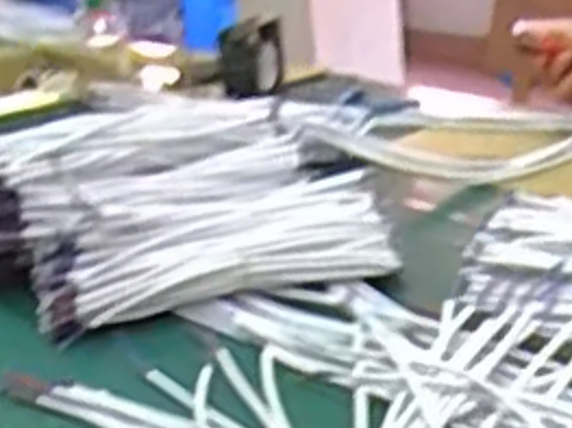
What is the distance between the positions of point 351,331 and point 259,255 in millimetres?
139

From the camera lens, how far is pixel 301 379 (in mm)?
890

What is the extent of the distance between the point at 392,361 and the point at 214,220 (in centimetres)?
26.1

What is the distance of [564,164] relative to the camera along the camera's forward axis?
1337 mm

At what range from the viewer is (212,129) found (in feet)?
4.006

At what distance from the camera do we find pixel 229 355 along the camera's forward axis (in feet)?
3.110

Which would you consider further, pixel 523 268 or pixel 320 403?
pixel 523 268

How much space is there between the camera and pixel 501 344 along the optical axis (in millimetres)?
875

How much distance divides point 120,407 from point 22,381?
8.5cm

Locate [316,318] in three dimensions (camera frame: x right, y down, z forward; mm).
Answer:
(25, 84, 992)

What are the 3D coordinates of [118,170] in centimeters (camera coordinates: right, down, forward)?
(-15.6, -4.1, 115.9)

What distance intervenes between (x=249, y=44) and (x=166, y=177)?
55.1 cm

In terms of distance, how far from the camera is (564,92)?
150.1cm

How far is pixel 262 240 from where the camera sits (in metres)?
1.043

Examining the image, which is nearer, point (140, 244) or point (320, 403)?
point (320, 403)

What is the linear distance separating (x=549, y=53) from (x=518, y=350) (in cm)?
71.4

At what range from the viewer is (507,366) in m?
0.846

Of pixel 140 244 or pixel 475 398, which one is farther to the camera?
pixel 140 244

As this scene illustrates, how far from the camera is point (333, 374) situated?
879mm

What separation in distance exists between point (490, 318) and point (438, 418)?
14.1 centimetres

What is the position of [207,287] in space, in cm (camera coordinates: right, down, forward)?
(-6.5, 6.2, 103.2)
